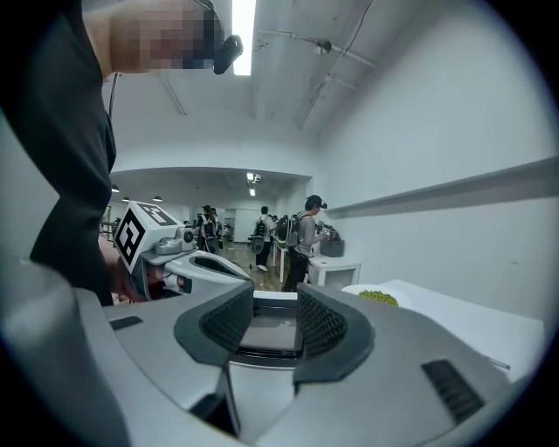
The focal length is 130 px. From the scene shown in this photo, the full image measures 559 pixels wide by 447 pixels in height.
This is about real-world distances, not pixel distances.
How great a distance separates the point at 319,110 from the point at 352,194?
157.6 cm

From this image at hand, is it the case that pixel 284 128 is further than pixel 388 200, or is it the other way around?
pixel 284 128

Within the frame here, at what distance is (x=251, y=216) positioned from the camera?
4.511 m

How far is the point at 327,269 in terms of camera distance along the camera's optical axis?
141.5 cm

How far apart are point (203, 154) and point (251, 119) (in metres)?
1.139

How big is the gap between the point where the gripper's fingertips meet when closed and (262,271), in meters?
3.435

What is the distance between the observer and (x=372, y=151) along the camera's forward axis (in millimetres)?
1167

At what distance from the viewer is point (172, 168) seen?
2.032m

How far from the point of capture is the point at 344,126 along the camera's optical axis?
5.213 ft

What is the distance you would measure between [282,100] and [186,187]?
3.942 meters

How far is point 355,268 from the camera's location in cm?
151.6

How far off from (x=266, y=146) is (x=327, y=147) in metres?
1.101

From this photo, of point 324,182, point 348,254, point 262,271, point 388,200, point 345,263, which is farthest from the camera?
point 262,271

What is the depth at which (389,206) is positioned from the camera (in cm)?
111.3

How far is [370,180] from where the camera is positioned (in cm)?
123.3

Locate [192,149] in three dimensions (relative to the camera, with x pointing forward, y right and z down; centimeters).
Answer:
(200.1, -157.5, -131.4)

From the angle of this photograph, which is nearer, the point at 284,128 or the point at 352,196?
the point at 352,196

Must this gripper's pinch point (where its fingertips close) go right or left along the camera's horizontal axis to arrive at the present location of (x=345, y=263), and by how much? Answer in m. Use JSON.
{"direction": "right", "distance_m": 0.855}

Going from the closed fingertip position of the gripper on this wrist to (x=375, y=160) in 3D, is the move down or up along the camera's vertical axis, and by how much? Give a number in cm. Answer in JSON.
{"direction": "up", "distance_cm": 70.4}

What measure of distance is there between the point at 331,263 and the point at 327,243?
43.9 cm

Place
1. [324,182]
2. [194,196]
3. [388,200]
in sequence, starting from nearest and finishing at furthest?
1. [388,200]
2. [324,182]
3. [194,196]

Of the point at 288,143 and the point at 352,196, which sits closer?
the point at 352,196

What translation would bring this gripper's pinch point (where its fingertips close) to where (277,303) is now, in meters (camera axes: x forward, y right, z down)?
(0.160, 0.005, 0.131)

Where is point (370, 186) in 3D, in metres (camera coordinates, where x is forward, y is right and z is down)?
(1.240, 1.007, -0.378)

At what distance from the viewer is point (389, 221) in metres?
1.112

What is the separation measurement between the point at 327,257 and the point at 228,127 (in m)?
2.831

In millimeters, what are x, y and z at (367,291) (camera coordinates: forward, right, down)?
(256, 211, 167)
